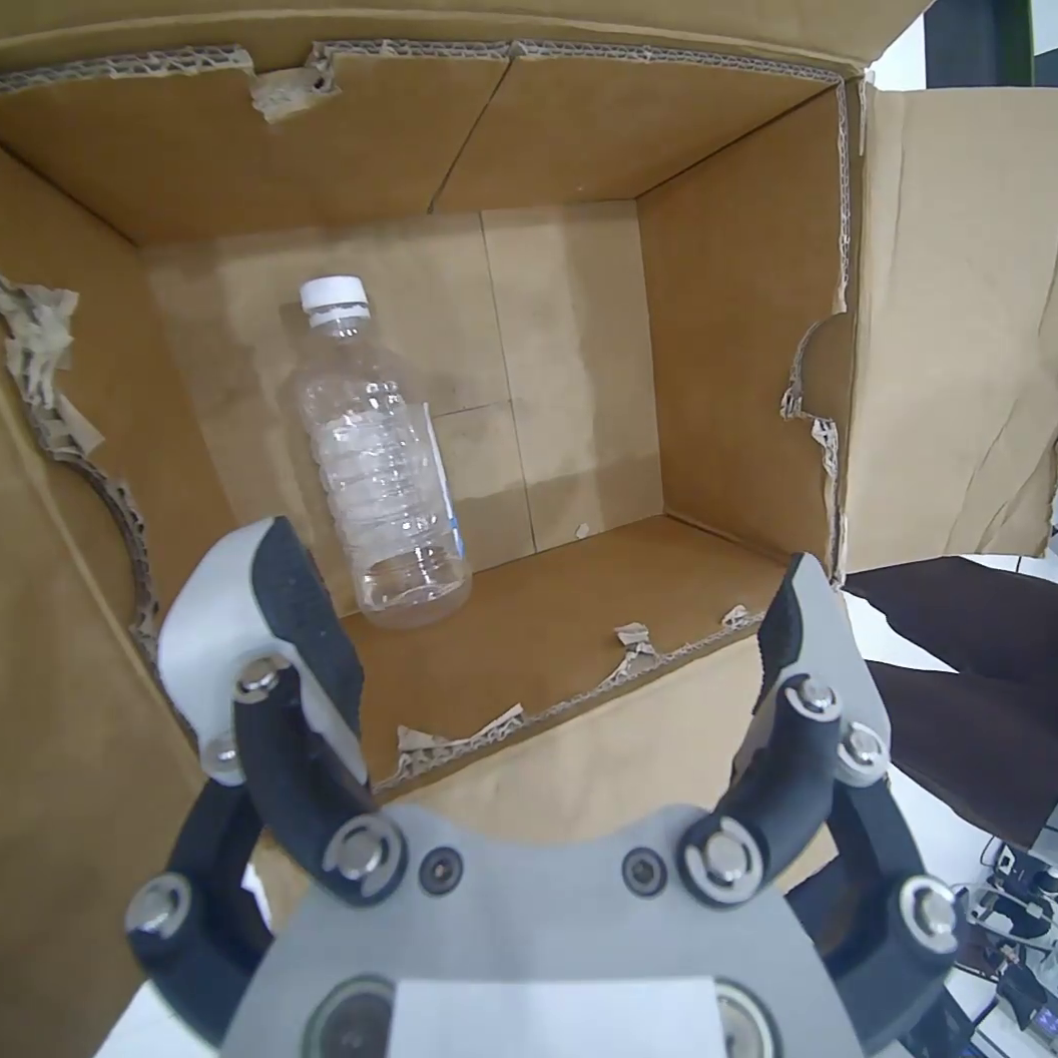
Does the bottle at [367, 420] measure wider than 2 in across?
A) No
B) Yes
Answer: B) Yes
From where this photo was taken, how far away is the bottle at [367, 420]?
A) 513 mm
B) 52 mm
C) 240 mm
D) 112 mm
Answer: C) 240 mm
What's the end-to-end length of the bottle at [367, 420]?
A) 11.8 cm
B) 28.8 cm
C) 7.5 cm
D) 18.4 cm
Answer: D) 18.4 cm
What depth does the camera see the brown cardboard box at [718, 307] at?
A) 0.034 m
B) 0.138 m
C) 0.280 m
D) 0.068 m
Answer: C) 0.280 m
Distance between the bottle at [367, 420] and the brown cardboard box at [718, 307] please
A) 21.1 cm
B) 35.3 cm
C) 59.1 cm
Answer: A) 21.1 cm
